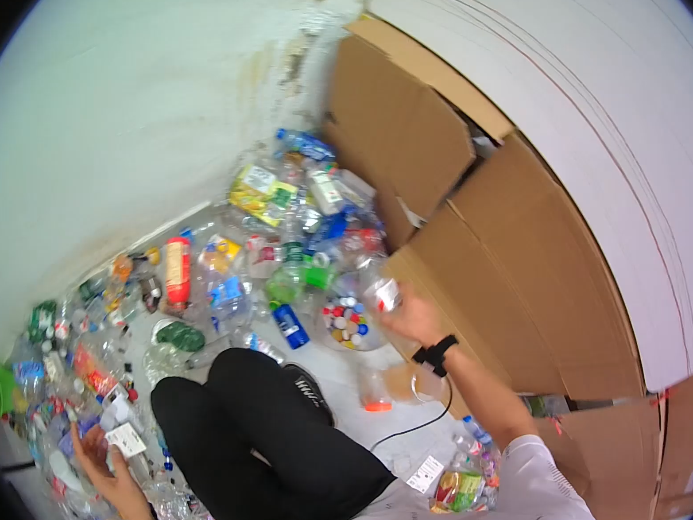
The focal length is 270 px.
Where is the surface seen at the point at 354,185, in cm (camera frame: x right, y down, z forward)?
(2.3, -23.4, 83.0)

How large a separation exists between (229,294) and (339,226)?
1.272 ft

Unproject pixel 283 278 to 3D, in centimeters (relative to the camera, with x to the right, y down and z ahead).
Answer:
(-19.1, 5.6, 80.4)

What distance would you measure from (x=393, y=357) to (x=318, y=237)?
1.591 feet

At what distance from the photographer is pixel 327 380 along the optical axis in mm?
825

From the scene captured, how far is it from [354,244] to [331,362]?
40.0 cm

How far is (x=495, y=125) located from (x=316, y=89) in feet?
1.747

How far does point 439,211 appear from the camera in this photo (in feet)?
2.169

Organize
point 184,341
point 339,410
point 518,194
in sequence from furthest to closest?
point 339,410, point 184,341, point 518,194

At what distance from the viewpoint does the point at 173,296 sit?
0.694 m

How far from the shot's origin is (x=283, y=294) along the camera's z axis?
82.8cm

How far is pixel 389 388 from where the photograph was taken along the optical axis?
0.846 m

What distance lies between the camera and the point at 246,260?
826mm

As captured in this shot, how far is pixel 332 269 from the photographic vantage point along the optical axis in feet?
2.521

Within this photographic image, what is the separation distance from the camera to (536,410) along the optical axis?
2.811 ft

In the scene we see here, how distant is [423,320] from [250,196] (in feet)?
1.988

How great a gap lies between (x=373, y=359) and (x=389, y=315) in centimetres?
43.3

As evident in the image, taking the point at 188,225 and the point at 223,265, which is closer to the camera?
the point at 223,265

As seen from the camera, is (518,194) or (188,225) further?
(188,225)

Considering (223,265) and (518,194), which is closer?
(518,194)

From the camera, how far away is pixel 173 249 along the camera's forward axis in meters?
0.712

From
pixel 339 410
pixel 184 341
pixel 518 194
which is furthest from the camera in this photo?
pixel 339 410

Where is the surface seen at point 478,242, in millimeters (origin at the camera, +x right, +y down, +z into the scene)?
(319, -44, 601)
